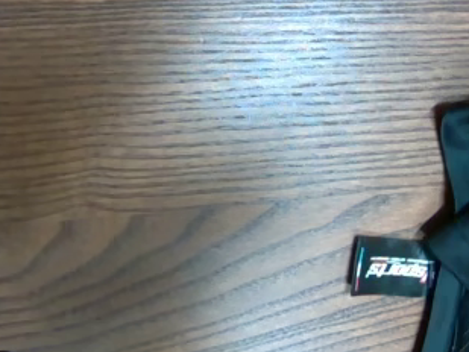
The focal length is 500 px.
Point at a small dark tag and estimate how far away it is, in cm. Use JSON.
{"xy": [392, 267], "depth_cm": 24.5}
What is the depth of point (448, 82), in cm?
22.9
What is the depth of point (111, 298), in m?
0.230
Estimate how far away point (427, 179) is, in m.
0.239
